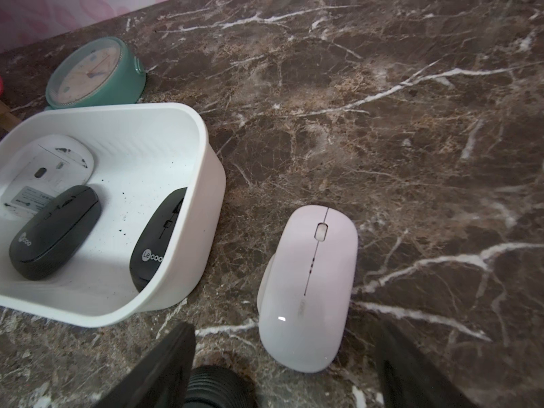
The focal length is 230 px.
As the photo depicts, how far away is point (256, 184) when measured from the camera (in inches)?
9.01

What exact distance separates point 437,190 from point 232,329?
0.197m

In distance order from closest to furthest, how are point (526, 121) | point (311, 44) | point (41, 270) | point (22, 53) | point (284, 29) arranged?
point (526, 121) < point (41, 270) < point (311, 44) < point (284, 29) < point (22, 53)

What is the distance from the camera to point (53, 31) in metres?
0.513

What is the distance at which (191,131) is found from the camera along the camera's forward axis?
0.209 m

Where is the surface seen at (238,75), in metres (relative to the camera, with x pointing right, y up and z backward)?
(-0.042, 0.154, -0.296)

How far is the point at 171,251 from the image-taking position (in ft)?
0.482

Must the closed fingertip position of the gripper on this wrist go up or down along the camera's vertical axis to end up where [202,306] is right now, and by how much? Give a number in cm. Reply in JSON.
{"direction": "down", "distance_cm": 3.1}

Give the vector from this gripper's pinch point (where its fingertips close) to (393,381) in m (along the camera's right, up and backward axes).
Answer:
(0.039, -0.008, 0.016)

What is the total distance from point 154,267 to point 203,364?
0.080 metres

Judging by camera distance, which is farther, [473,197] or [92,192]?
[92,192]

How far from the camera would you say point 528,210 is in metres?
0.161

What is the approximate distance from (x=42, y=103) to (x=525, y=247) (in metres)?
0.638

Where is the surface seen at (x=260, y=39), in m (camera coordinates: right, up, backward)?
(-0.014, 0.210, -0.313)

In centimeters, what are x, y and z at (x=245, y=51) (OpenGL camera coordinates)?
(-3.5, 19.3, -31.1)

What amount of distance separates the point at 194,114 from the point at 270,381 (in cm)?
19.8

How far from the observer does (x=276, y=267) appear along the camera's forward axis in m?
0.162

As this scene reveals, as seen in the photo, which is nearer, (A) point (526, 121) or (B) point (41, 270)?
(A) point (526, 121)

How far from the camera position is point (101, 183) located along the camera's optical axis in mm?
281

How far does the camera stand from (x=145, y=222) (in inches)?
9.55

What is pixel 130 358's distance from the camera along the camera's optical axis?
19.7 cm

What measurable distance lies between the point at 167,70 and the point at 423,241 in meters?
0.381

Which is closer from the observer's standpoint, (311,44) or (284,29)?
(311,44)

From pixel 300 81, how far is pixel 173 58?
21.1 centimetres

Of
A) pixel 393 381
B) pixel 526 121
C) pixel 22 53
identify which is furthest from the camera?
pixel 22 53

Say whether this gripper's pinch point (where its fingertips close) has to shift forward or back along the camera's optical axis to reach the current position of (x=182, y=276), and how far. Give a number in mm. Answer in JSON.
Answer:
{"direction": "forward", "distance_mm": 73}

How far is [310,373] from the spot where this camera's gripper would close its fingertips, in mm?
92
